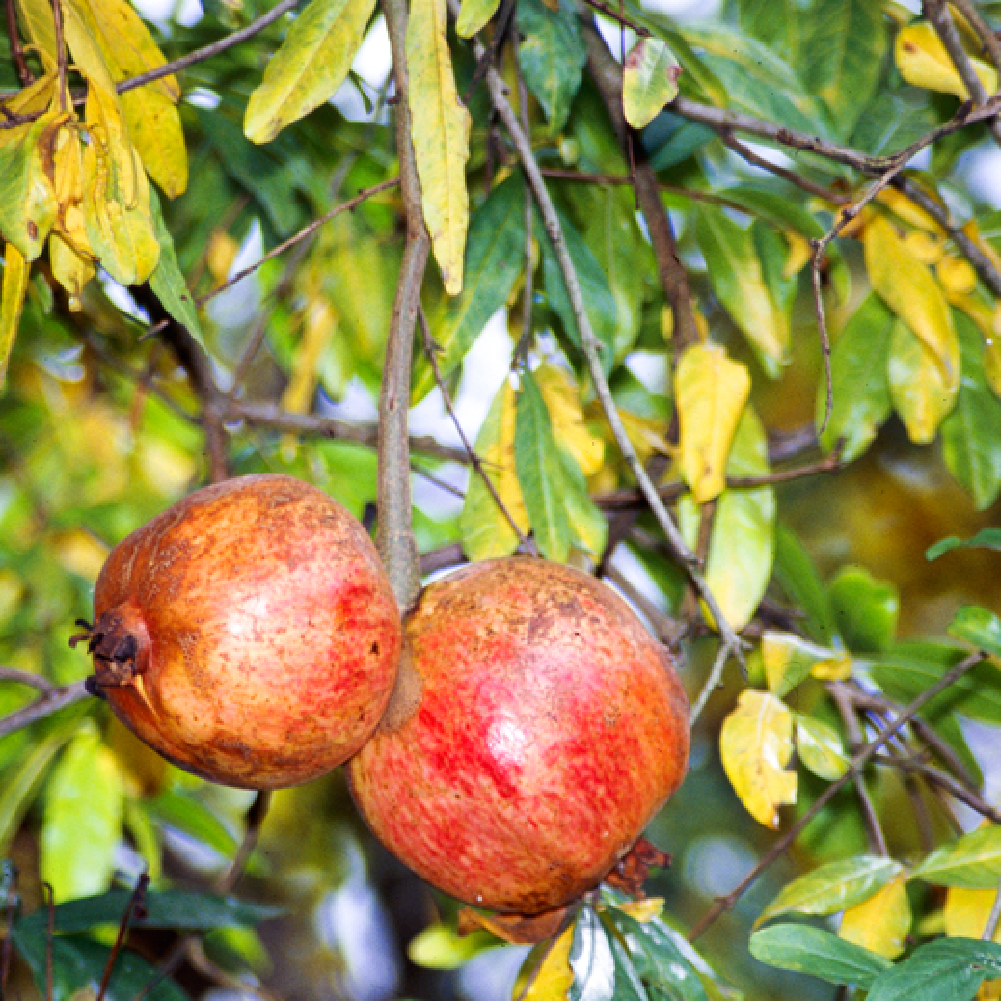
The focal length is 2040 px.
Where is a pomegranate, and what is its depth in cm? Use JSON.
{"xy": [523, 739], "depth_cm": 42.0}
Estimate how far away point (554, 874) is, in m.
0.431
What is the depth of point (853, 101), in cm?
60.9
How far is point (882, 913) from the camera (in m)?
0.509
